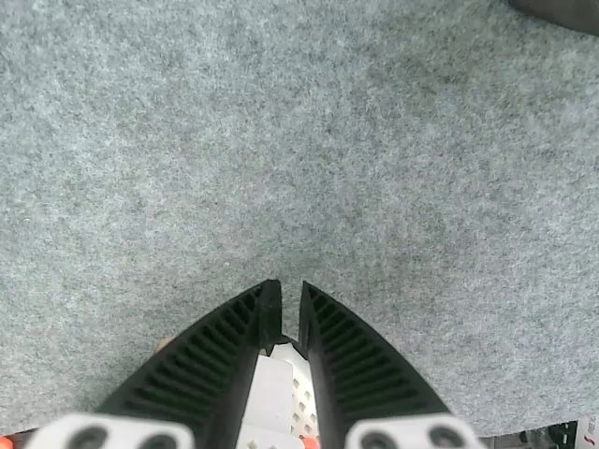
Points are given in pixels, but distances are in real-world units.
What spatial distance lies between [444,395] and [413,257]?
0.094 metres

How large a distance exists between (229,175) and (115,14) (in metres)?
0.082

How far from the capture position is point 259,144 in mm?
199

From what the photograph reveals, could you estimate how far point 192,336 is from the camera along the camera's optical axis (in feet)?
0.334

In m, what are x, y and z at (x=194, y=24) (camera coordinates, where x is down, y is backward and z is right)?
(-0.085, -0.180, -0.049)

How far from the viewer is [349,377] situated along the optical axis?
9.2 centimetres

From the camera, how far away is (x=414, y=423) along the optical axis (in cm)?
7.5

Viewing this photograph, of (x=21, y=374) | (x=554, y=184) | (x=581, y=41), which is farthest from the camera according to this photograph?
(x=21, y=374)

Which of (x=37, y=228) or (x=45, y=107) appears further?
(x=37, y=228)

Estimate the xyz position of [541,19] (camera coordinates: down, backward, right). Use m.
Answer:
(-0.086, -0.177, 0.097)

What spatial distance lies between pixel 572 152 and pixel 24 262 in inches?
11.04

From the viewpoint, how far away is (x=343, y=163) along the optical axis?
20.1 cm

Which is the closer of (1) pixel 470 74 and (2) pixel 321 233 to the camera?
(1) pixel 470 74

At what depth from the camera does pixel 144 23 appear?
180 mm

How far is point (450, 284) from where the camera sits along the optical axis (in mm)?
224

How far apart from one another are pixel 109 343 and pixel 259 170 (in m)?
0.137

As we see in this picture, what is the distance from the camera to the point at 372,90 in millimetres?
189
